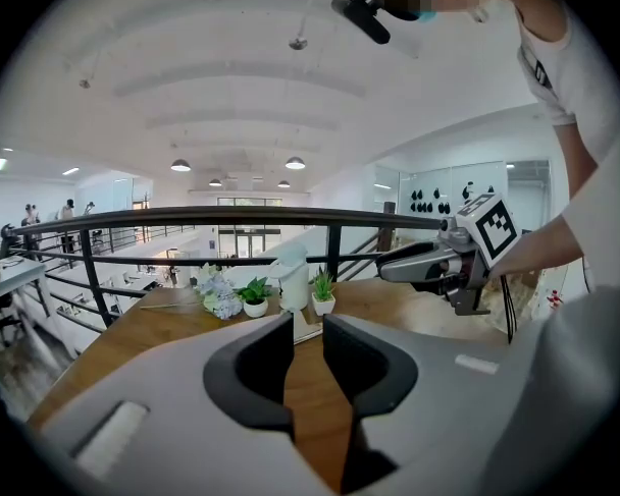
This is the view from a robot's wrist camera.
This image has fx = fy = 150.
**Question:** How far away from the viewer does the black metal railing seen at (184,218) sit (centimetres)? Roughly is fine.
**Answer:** 50 centimetres

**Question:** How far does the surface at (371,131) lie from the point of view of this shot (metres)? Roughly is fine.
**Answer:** 2.45 metres

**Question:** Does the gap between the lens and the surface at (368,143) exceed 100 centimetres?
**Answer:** yes

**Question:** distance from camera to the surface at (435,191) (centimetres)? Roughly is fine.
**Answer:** 305 centimetres

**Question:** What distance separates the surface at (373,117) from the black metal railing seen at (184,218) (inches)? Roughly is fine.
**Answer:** 136 inches

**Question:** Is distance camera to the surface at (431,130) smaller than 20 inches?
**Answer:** no

